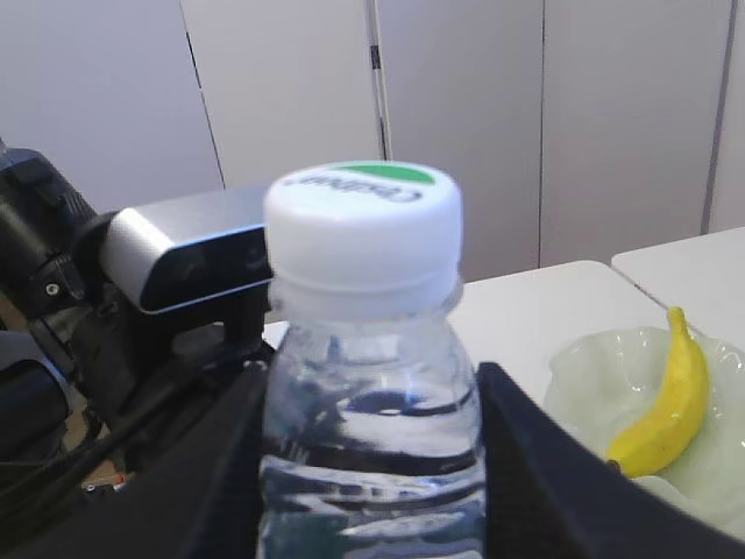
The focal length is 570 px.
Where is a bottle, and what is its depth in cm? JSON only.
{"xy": [374, 459], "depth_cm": 9.0}
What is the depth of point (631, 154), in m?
1.408
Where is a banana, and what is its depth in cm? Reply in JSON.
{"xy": [647, 445], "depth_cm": 47.9}
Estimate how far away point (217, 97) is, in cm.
116.0
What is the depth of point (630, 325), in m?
0.698
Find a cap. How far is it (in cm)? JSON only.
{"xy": [363, 233], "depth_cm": 8.2}
